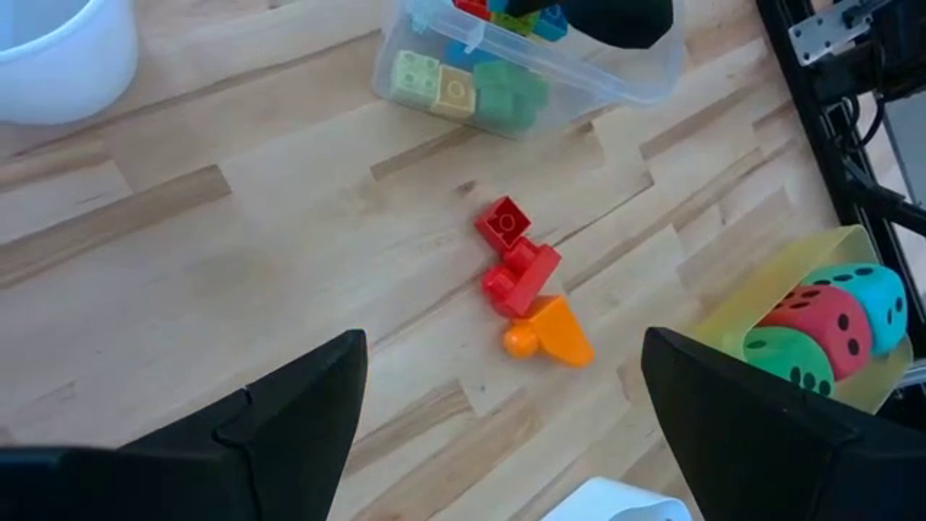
the on-screen vertical direction for getting the orange block at (547, 332) to the red block at (502, 223) is up
The way the red block at (502, 223) must go, vertically in the frame, to land at the green block at (415, 70) is up.
